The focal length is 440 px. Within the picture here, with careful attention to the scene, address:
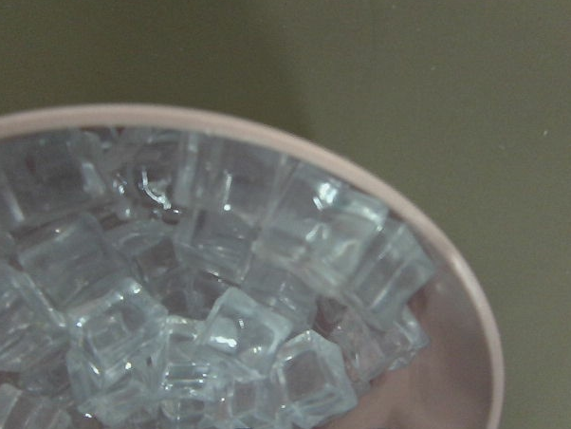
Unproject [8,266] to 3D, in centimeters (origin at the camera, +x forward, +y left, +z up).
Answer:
(14.4, 9.2, -1.7)

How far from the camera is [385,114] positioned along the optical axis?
18.5 cm

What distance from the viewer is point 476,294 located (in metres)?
0.23

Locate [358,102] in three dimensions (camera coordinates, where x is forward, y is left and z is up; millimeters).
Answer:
(181, -30, 46)

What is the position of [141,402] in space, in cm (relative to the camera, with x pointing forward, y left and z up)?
(16.9, 5.6, -7.3)

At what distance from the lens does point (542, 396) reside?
0.892 feet

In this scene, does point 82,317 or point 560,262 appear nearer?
point 82,317

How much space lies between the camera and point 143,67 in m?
0.17

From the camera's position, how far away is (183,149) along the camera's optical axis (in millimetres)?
145

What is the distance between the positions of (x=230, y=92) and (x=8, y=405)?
14.2cm

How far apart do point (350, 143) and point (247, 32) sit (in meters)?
0.06

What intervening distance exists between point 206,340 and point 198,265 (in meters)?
0.03

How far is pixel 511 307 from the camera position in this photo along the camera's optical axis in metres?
0.24

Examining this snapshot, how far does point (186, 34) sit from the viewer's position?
0.535 feet

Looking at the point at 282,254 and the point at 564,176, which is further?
the point at 564,176

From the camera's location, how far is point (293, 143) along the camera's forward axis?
18.4 centimetres

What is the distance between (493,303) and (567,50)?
0.13m

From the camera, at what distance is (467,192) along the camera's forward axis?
0.20 metres

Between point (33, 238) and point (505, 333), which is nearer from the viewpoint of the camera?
point (33, 238)

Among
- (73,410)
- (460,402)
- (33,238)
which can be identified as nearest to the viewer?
(33,238)

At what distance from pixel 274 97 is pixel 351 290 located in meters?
0.08

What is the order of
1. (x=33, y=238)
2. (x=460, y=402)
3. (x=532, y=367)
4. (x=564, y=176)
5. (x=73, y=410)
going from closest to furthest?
(x=33, y=238) → (x=73, y=410) → (x=460, y=402) → (x=564, y=176) → (x=532, y=367)
